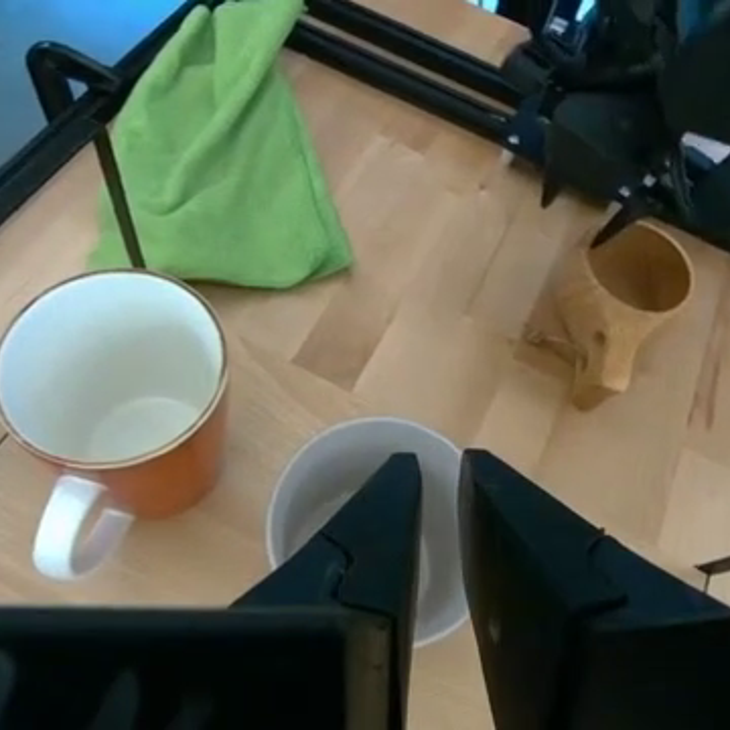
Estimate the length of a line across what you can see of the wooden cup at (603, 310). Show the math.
Real span ≈ 11.4 cm
Edge pixels: (569, 359), (661, 228)
Apparent span = √((661 − 569)² + (359 − 228)²) = 160 px
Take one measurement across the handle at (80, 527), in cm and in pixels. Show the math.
Real span ≈ 3.9 cm
Edge pixels: (56, 578), (102, 485)
Apparent span = √((102 − 56)² + (578 − 485)²) = 104 px
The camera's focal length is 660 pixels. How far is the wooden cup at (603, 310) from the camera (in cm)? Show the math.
Depth = focal length × real span / apparent span = 660 × 11.4 / 160 = 47.0 cm
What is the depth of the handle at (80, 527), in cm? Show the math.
Depth = focal length × real span / apparent span = 660 × 3.9 / 104 = 24.8 cm
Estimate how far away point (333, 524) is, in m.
0.079
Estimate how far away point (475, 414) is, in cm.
46.5
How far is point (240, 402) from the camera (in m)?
0.397
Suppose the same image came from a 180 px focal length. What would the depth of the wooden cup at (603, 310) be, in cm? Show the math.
Depth = focal length × real span / apparent span = 180 × 11.4 / 160 = 12.8 cm
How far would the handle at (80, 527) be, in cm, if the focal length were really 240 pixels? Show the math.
Depth = focal length × real span / apparent span = 240 × 3.9 / 104 = 9.0 cm
